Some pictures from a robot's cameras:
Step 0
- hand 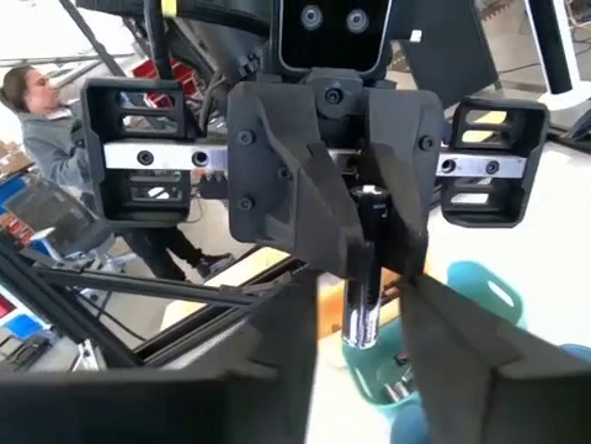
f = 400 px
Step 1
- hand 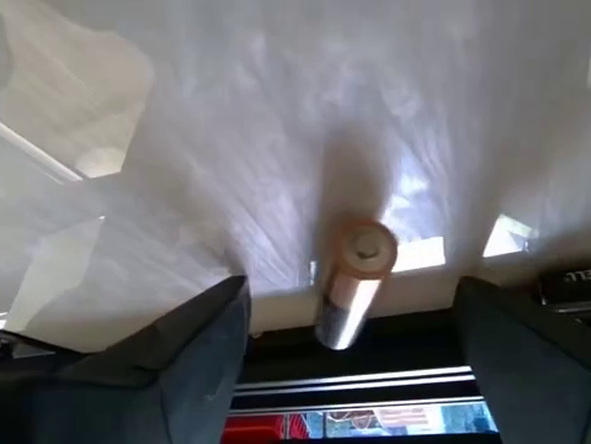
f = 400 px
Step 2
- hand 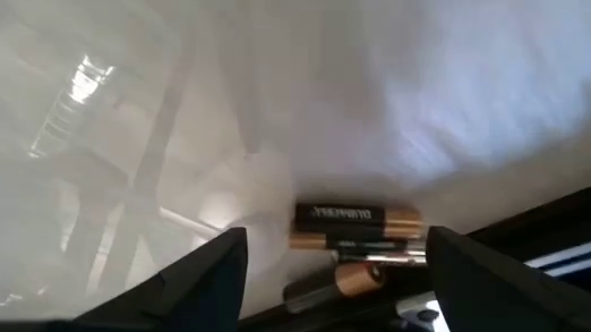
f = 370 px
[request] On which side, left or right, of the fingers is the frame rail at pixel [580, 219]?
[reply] right
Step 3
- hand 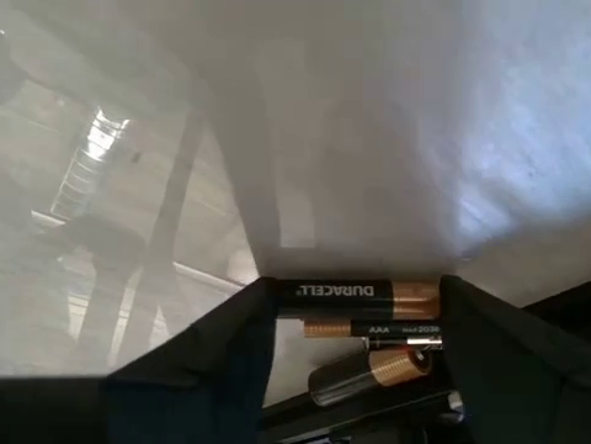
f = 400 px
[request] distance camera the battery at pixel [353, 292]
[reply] 0.11 meters
